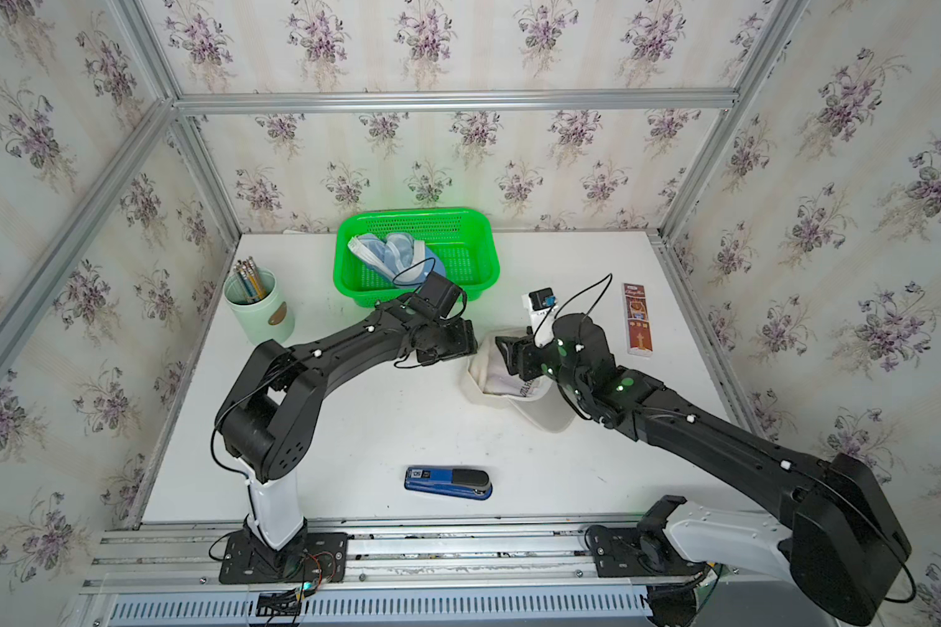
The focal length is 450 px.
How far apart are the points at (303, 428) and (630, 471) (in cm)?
64.7
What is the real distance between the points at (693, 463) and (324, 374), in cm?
43.9
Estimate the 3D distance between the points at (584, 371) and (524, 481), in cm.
31.3
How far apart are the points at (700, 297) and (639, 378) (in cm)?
68.9
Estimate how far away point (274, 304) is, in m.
0.916
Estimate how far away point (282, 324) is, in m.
0.958
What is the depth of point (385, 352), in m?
0.613
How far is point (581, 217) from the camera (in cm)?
124.5
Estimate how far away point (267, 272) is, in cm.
94.9
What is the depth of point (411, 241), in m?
1.149
